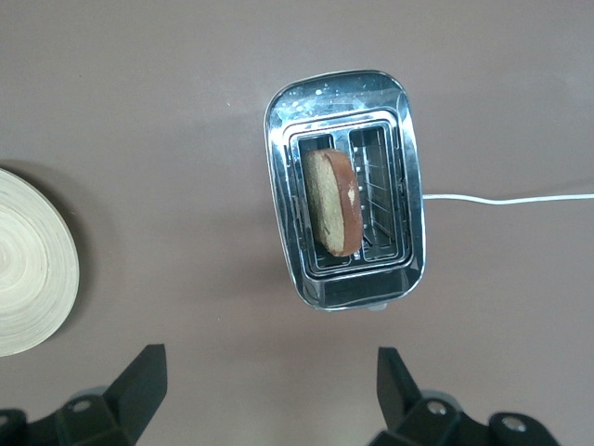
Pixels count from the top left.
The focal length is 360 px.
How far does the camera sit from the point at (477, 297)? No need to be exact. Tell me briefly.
Close to 59 centimeters.
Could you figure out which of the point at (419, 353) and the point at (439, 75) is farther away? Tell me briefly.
The point at (419, 353) is further.
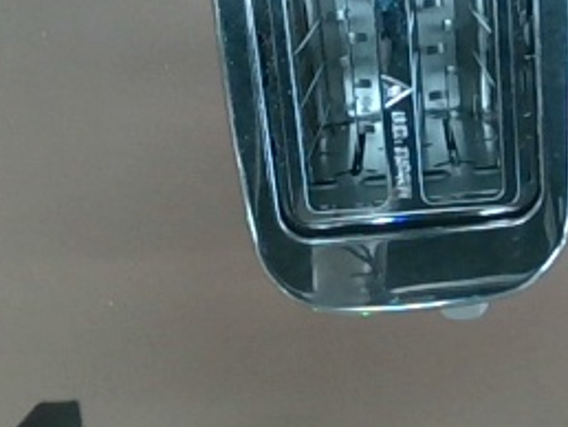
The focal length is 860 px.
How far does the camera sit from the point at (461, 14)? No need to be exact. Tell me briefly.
Close to 36 centimeters.
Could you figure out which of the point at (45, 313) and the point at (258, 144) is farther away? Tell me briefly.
The point at (45, 313) is further.
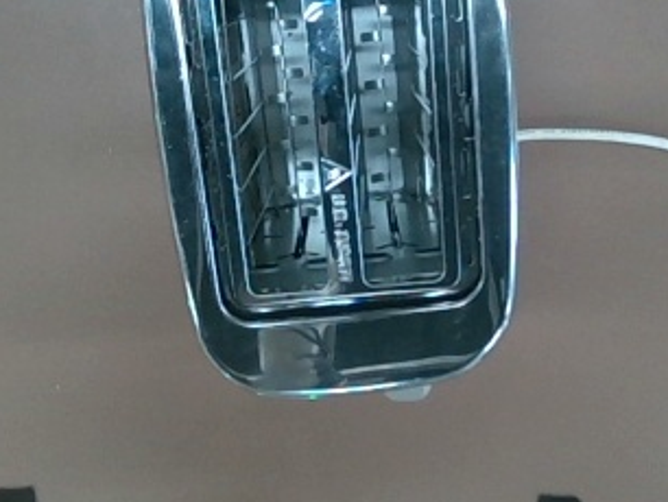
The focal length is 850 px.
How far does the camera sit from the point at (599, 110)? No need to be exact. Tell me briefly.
Close to 54 centimeters.
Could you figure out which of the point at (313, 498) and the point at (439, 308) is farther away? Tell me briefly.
The point at (313, 498) is further.
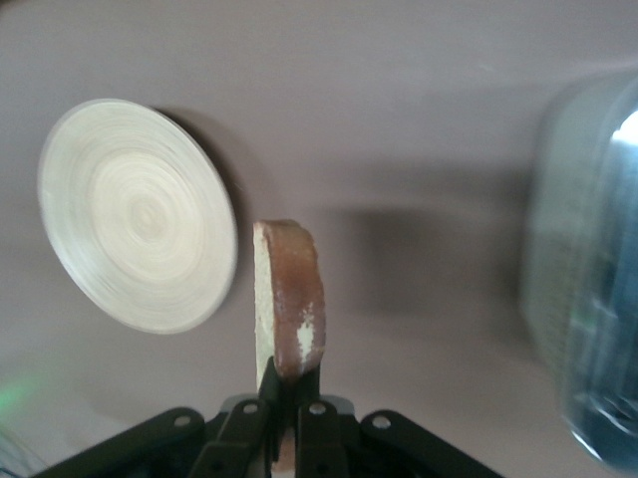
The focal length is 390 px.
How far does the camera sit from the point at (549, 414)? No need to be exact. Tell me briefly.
Close to 43 centimeters.
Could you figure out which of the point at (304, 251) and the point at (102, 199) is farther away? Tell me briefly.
The point at (102, 199) is further.
